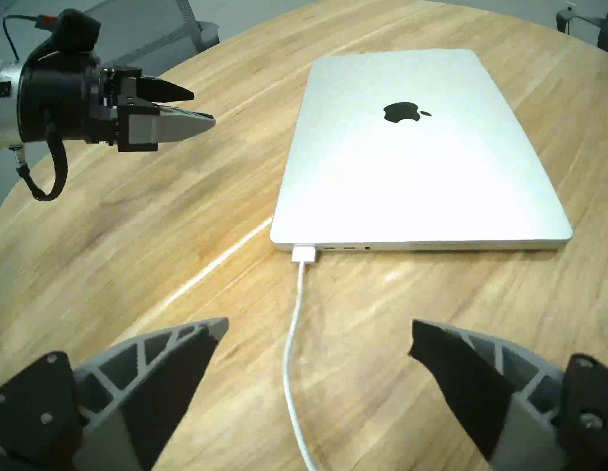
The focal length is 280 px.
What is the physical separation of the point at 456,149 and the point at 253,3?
83.74 inches

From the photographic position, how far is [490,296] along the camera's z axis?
0.555ft

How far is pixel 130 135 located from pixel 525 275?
0.31m

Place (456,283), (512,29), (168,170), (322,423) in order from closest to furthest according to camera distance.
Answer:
(322,423) → (456,283) → (168,170) → (512,29)

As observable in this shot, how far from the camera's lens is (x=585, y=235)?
0.576ft

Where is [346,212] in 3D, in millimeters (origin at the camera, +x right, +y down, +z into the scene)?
(32, -19, 213)

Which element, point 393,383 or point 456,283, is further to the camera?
point 456,283

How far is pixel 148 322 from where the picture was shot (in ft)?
0.69

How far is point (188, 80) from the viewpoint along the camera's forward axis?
486mm

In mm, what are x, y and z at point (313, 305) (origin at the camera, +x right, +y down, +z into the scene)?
(6, 48, 193)

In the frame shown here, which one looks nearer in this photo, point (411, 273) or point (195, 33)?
point (411, 273)

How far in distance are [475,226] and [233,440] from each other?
0.683ft

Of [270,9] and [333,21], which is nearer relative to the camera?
[333,21]

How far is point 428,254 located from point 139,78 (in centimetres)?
33.7

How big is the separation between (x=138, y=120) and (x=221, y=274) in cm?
13.7

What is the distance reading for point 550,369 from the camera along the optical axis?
5.6cm

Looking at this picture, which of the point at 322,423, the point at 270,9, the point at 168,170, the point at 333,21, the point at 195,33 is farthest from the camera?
the point at 270,9

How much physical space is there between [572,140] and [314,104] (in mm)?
276

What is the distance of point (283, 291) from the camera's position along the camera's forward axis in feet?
0.67

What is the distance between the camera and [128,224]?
0.28 metres

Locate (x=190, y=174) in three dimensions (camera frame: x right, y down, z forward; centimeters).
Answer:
(-12.7, -6.8, 31.1)

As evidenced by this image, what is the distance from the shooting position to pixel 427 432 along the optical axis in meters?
0.13

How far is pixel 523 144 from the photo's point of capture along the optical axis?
0.22 m
